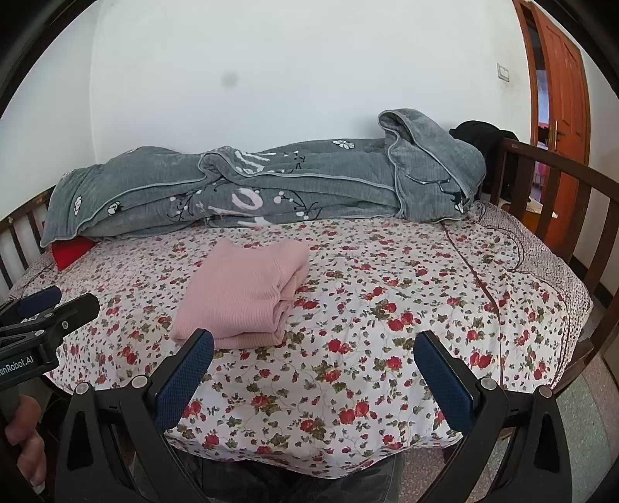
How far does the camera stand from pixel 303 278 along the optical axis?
16.48 inches

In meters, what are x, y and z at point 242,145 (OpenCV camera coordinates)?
(-0.302, -0.500, 0.888)

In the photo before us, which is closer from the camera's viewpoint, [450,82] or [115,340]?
[115,340]

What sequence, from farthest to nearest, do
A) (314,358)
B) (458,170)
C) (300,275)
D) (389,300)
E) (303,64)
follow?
(303,64), (458,170), (300,275), (389,300), (314,358)

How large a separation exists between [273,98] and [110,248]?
87.6cm

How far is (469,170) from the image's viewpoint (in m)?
0.58

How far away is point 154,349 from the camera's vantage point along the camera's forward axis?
0.999ft

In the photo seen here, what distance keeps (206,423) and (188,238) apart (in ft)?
1.91

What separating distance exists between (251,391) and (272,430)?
0.06 m

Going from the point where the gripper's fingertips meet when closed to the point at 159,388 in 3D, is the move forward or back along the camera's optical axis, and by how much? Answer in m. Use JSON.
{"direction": "back", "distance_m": 0.067}

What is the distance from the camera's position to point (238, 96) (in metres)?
0.77

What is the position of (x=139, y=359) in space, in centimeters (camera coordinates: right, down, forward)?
(-28.8, 15.7, 29.3)

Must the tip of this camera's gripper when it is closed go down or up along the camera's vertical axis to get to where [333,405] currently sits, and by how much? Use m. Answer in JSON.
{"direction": "down", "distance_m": 0.137}

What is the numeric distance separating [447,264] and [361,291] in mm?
215

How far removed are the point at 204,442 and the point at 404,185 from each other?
739 millimetres

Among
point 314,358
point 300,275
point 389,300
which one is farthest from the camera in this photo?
point 300,275

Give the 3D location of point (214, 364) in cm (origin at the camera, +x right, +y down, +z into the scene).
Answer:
(-13.9, 14.1, 29.1)

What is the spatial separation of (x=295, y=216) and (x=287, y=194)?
0.229 feet

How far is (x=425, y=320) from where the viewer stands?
318mm

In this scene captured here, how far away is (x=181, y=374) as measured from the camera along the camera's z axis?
7.6 centimetres

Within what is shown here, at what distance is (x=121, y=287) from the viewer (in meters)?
0.45

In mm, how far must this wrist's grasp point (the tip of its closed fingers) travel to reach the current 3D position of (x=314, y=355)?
191

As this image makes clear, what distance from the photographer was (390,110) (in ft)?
2.04

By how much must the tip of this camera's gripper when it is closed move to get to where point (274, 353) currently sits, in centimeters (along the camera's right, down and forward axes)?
(-5.4, 8.5, 17.8)

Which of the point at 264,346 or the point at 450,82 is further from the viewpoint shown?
the point at 450,82

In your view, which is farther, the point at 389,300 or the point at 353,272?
the point at 353,272

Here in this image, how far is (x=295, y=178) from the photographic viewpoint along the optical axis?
2.177 ft
